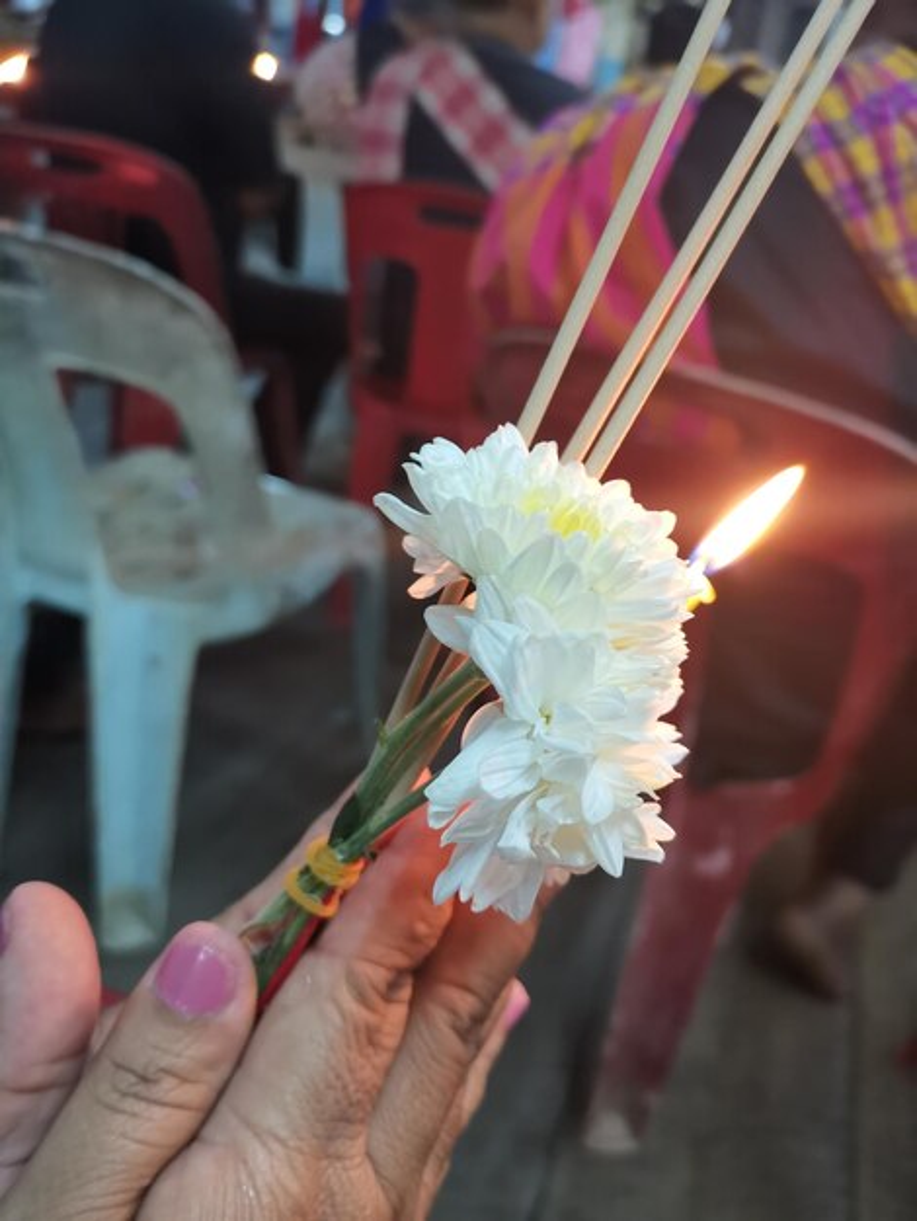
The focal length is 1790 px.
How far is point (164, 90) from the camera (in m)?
2.60
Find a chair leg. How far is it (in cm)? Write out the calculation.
Position in the image: (137, 761)
Opposite edges: (129, 948), (141, 601)
Size in pixels = sqrt((141 - 129)**2 + (948 - 601)**2) = 347 px
Actual size ~ 36.5 cm
Distance from the camera = focal length * actual size / size in pixels = 1790 * 36.5 / 347 = 188.3 cm
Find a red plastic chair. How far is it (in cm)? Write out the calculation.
Position in the image: (432, 328)
Opposite edges: (389, 484), (420, 184)
Size in pixels = sqrt((420 - 389)**2 + (484 - 184)**2) = 302 px
Actual size ~ 41.4 cm
Distance from the camera = focal length * actual size / size in pixels = 1790 * 41.4 / 302 = 245.4 cm
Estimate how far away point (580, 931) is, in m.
2.11
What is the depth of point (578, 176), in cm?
164.9
